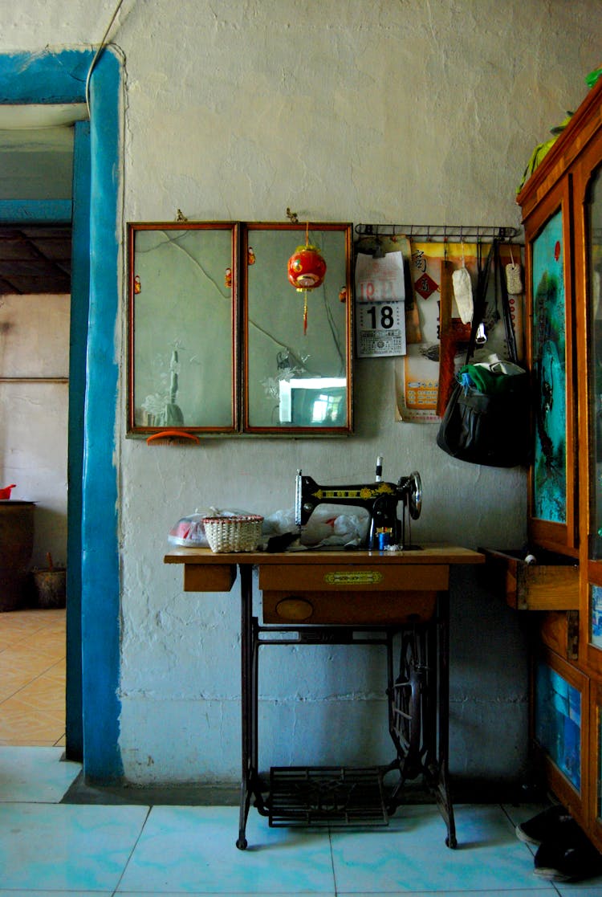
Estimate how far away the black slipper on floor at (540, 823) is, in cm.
217.0
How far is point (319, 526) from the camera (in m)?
2.438
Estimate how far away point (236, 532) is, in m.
2.135
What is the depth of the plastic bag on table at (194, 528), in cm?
235.7
